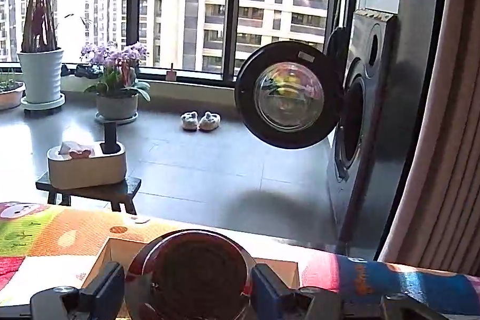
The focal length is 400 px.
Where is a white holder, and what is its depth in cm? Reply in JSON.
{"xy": [96, 170], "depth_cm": 116.4}
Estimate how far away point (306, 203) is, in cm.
168.1
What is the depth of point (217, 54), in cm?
258.3
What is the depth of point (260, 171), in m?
1.931
